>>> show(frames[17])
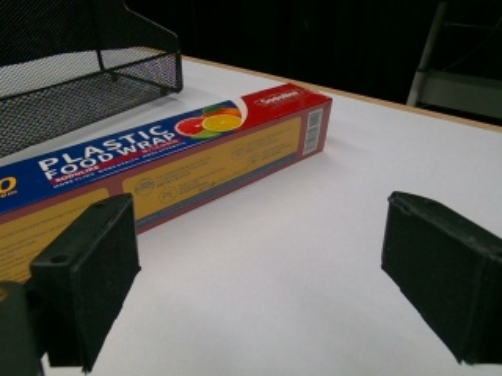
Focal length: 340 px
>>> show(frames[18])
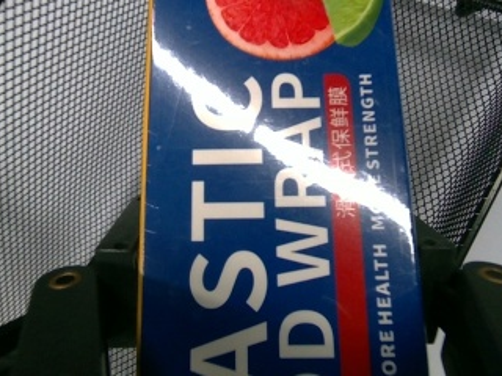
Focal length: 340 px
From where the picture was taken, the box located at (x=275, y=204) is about 7.0 centimetres away.
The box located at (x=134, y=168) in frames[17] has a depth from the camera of 20.3 centimetres.
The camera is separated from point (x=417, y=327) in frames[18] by 6.5 centimetres.
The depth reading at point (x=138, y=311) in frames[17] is 18.2 centimetres.
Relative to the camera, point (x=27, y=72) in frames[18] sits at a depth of 25.7 centimetres.
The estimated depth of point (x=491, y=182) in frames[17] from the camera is 30.2 centimetres.
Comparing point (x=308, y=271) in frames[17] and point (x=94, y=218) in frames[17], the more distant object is point (x=308, y=271) in frames[17].
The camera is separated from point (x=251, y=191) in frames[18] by 7.0 centimetres.
